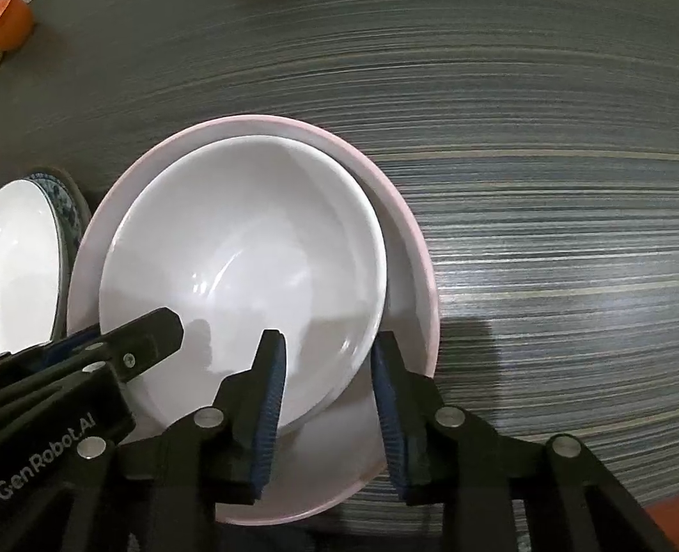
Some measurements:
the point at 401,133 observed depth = 19.6 centimetres
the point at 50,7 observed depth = 34.9 centimetres
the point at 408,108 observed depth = 19.8 centimetres
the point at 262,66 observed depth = 22.6 centimetres
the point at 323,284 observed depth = 16.3 centimetres
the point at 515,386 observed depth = 16.2 centimetres
